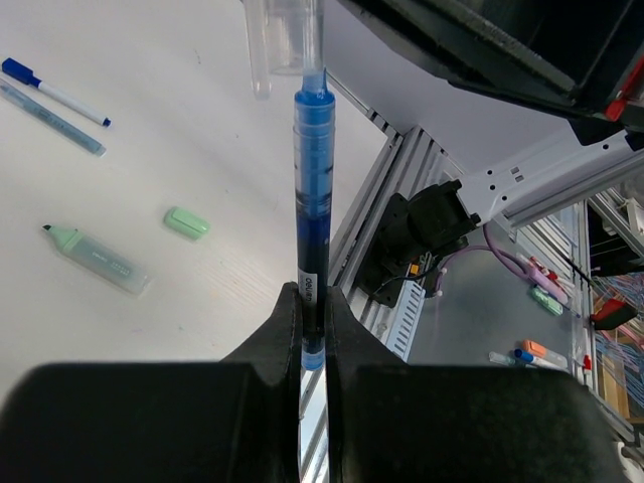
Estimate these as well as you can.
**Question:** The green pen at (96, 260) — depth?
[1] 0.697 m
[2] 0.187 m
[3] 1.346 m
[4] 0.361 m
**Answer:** 4

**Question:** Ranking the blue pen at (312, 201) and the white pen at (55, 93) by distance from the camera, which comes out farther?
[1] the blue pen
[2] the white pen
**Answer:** 2

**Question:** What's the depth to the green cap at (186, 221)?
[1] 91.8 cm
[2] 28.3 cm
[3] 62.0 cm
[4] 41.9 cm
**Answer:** 4

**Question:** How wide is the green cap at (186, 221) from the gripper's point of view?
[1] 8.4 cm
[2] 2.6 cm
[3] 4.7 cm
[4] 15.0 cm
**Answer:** 2

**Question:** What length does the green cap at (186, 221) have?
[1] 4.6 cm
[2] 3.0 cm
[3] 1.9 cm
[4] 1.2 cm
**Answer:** 1

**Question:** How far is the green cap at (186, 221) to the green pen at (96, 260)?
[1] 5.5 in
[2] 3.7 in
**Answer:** 2

